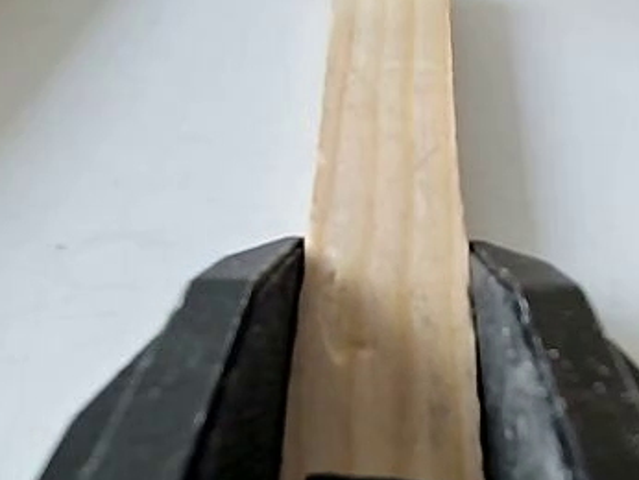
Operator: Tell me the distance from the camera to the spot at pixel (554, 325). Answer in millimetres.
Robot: 64 mm
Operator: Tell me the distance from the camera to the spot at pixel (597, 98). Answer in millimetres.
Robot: 139 mm
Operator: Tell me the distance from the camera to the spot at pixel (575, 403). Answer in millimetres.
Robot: 56 mm
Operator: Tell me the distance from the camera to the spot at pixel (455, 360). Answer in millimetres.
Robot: 81 mm
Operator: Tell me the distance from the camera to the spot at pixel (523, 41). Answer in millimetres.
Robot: 151 mm
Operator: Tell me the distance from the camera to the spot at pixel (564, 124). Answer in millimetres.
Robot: 135 mm
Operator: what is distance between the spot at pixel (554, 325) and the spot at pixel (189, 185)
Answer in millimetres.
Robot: 87 mm
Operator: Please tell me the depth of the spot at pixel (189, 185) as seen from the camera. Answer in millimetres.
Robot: 127 mm
